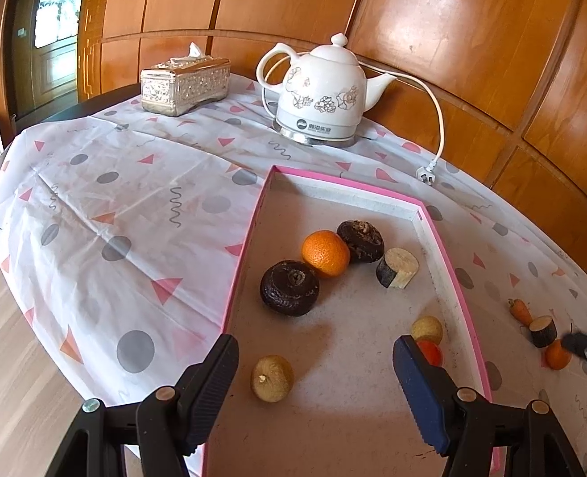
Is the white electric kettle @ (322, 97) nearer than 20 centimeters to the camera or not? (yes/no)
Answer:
no
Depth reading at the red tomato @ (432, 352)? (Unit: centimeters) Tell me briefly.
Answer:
Depth: 16 centimeters.
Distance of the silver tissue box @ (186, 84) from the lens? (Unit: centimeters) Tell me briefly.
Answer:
That's 43 centimeters.
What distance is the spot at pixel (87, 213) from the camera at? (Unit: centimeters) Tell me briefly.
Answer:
Roughly 23 centimeters from the viewpoint.
